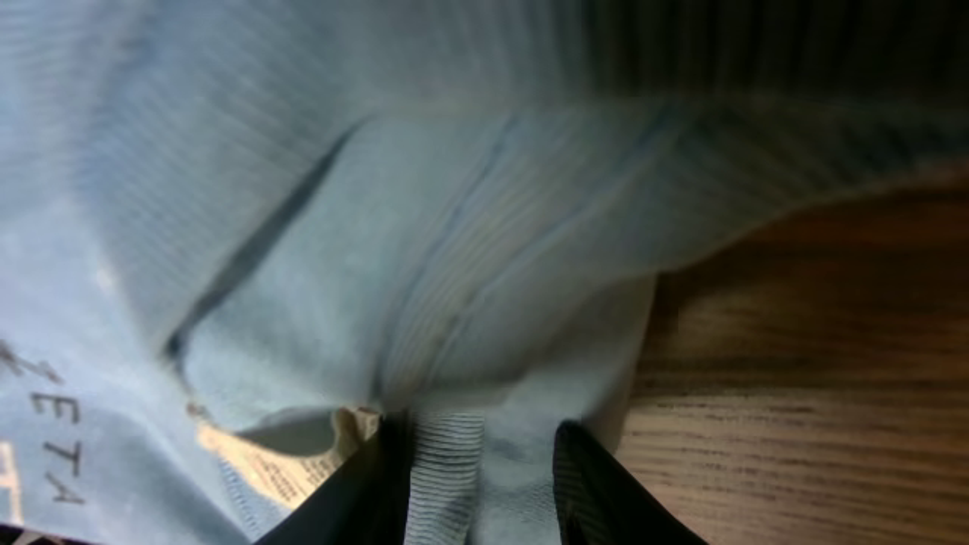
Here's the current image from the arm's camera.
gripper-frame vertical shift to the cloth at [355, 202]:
up: 4.6 centimetres
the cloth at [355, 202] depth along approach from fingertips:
1.3 centimetres
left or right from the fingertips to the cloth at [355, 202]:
left
